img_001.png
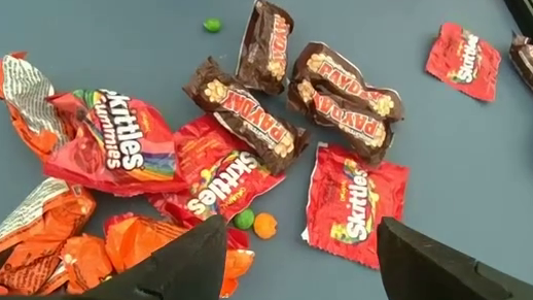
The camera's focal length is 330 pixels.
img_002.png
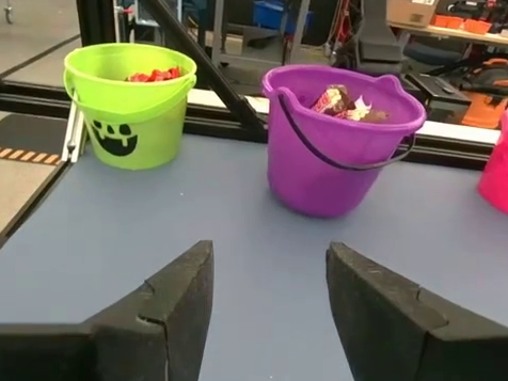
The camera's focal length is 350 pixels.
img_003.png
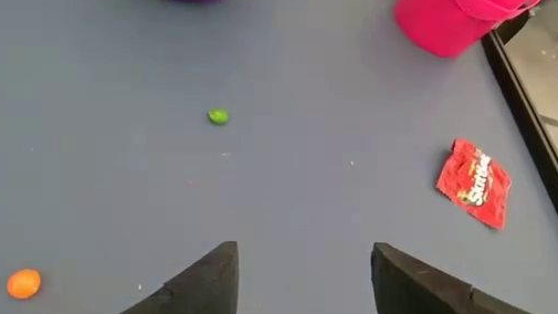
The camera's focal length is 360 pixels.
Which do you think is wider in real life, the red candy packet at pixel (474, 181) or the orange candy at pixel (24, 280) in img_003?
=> the red candy packet
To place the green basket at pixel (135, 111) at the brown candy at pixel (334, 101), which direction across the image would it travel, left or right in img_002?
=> right
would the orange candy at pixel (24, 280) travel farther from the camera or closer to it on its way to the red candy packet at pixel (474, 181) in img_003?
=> farther
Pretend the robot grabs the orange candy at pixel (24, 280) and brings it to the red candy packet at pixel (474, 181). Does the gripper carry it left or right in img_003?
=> right
